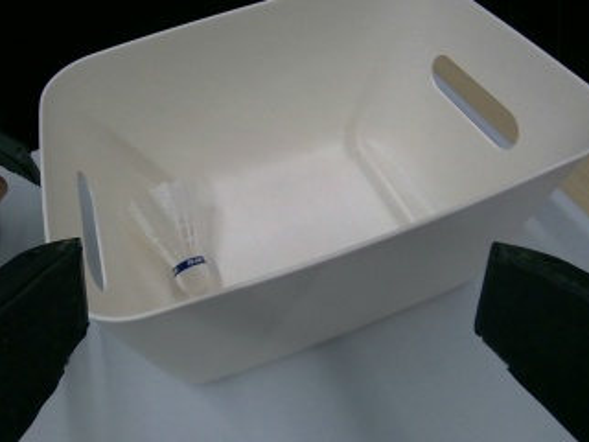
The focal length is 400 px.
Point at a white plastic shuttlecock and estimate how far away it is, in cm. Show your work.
Position in the image: (172, 216)
Opposite edges: (159, 253), (209, 221)
Size in the image = √((209 − 159)² + (253 − 221)²) = 59 px
Actual size ≈ 5.1 cm
Depth = focal length × actual size / size in the image = 400 × 5.1 / 59 = 34.6 cm
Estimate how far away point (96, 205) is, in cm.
25.6
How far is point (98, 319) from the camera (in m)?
0.148
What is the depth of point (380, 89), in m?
0.327
